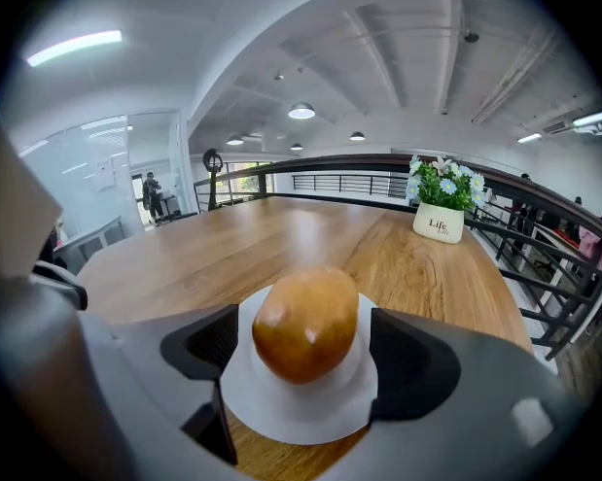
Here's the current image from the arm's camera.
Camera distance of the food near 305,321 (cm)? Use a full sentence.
The range from the camera to the food near 305,321 is 7.2 centimeters.
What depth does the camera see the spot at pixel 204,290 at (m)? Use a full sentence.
In this image, the depth of the spot at pixel 204,290 is roughly 0.181 meters.
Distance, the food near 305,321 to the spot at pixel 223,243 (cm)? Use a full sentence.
The actual distance between the food near 305,321 and the spot at pixel 223,243 is close to 30.7 centimeters.
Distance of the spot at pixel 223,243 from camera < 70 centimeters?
yes
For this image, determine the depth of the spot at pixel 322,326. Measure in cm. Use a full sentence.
Along the camera's viewing axis, the spot at pixel 322,326 is 7.0 centimeters out.
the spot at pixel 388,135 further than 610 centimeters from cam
no
